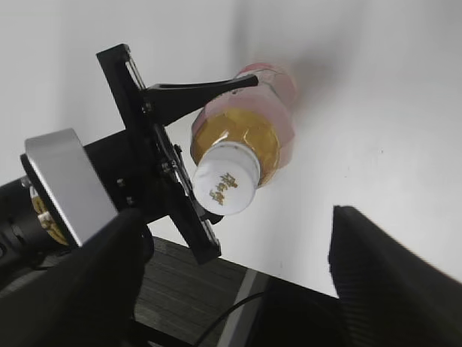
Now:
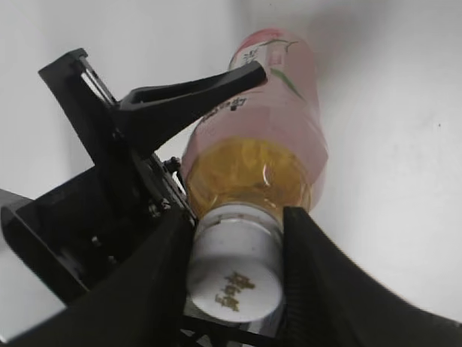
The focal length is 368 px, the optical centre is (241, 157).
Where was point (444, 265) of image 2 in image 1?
hidden
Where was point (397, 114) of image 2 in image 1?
[352, 139]
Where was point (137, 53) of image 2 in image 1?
[142, 74]
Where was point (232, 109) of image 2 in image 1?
[233, 93]
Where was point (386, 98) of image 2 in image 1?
[345, 126]
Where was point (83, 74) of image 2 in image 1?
[127, 62]
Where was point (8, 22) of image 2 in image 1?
[26, 37]
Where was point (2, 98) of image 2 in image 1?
[4, 104]
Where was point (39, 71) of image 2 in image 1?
[97, 54]
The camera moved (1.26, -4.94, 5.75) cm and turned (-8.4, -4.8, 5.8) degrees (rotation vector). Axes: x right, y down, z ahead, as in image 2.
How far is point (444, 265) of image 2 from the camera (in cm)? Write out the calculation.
Same point in image 1: hidden, so can't triangulate
Estimated depth ≈ 31.4 cm
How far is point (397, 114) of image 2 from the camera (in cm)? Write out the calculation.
Same point in image 1: (352, 139)
Lens distortion: small
Without the rotation = (352, 139) rotated by (8.4, 4.8, -5.8) degrees = (384, 69)
Parallax in y = 69 - 114 = -45 px
Pixels from centre = 69 - 157 = -88 px
Depth = (focal length × move down - pixels from centre × move ahead) / parallax = (368 × (-4.94) - (-88) × 5.75) / (-45) = (-1817.92 - (-506)) / (-45) = -1311.92 / (-45) = 29.2 cm
